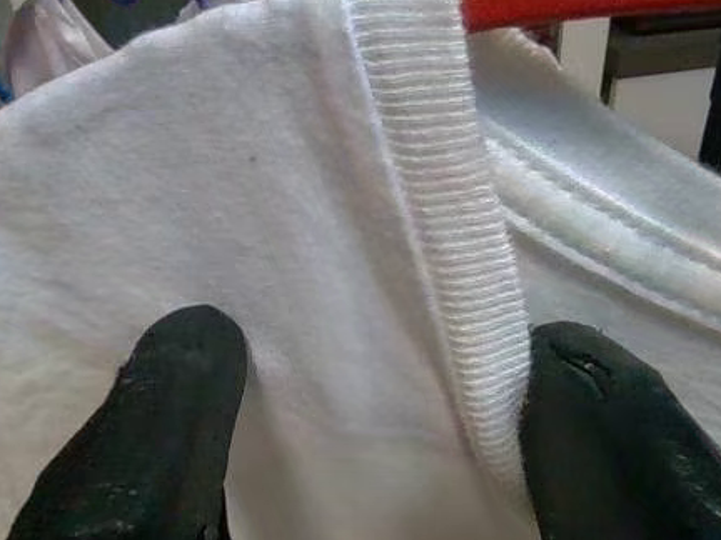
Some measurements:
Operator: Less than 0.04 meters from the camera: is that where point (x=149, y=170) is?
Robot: no
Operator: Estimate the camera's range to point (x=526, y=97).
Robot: 0.10 meters
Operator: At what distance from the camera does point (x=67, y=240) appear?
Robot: 0.11 meters
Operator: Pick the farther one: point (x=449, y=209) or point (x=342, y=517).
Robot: point (x=342, y=517)
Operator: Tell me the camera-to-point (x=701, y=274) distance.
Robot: 0.10 meters
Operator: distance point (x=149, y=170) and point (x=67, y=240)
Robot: 0.02 meters
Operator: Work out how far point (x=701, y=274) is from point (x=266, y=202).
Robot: 0.06 meters
